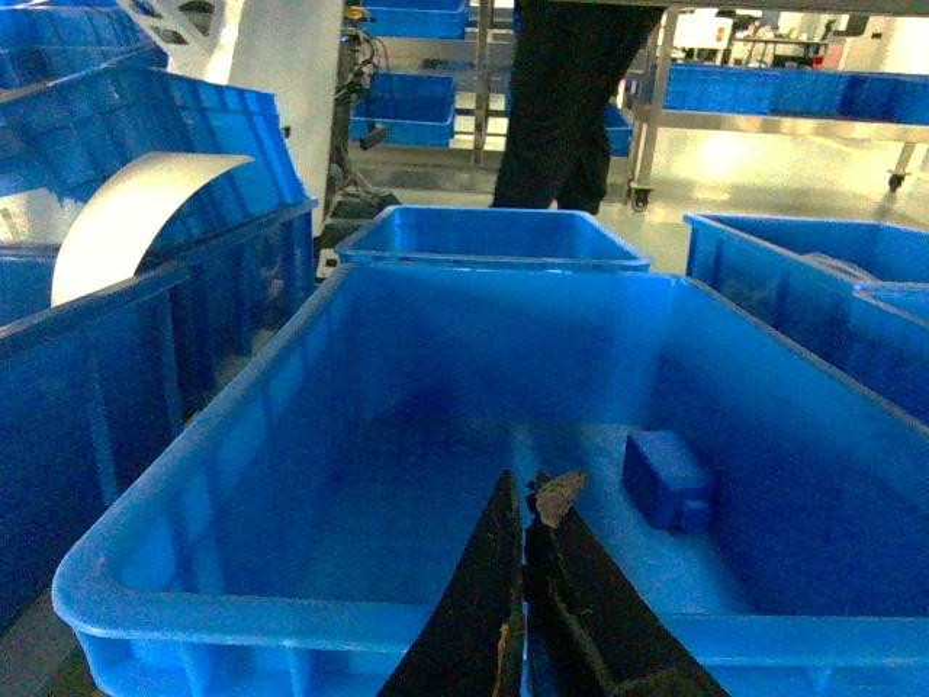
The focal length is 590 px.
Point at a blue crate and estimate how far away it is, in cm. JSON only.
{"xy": [498, 240], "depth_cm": 95.4}
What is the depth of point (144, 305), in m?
0.453
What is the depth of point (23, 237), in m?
0.546
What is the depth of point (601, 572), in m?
0.075
